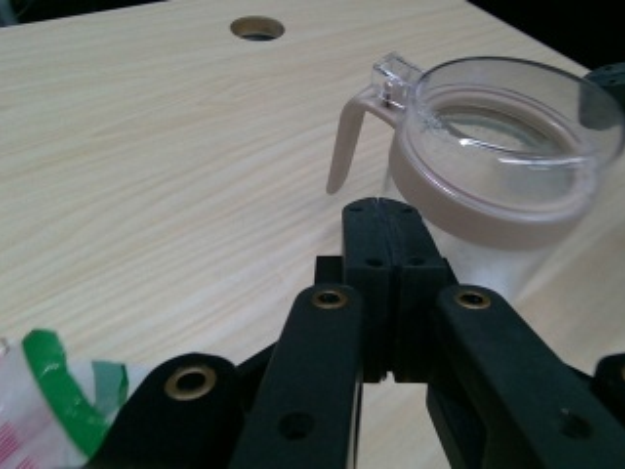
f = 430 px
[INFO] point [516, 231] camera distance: 13.3 centimeters.
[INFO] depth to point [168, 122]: 30.1 centimeters.
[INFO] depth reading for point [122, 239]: 23.5 centimeters.
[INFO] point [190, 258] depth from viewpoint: 22.9 centimeters.
